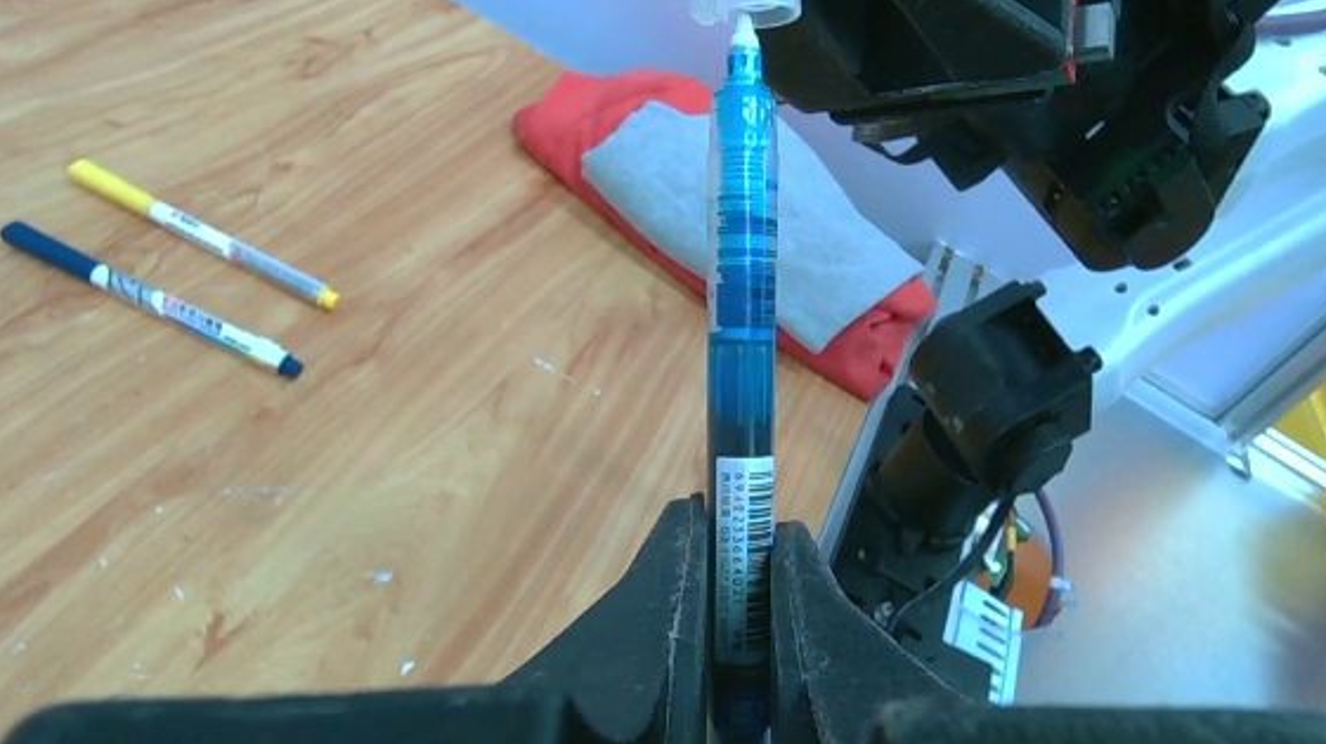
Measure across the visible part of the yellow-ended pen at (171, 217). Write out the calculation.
Actual span ~ 14.4 cm
Endpoints: (71, 165), (337, 304)
Apparent span = sqrt((337 - 71)**2 + (304 - 165)**2) = 300 px
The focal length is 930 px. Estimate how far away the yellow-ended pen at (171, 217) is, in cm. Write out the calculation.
Depth = focal length * actual span / apparent span = 930 * 14.4 / 300 = 44.6 cm
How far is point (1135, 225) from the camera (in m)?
0.304
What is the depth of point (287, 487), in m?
0.398
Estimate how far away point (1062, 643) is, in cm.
53.4
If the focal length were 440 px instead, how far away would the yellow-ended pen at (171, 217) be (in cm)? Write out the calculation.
Depth = focal length * actual span / apparent span = 440 * 14.4 / 300 = 21.1 cm
